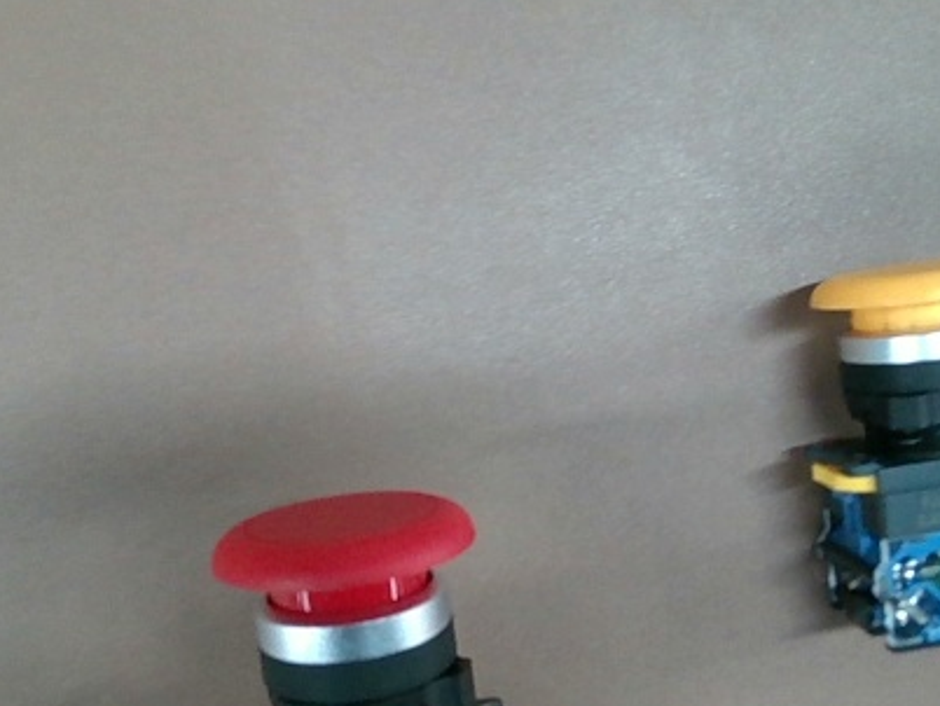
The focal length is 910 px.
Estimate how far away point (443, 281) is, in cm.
19.8
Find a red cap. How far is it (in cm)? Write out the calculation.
Position in the image: (349, 557)
Endpoints: (213, 555), (457, 555)
Span in pixels = 457 - 213 = 244 px
Real span ~ 3.6 cm
Distance = focal length * real span / span in pixels = 910 * 3.6 / 244 = 13.4 cm
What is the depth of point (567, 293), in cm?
19.9
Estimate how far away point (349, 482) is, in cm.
20.2
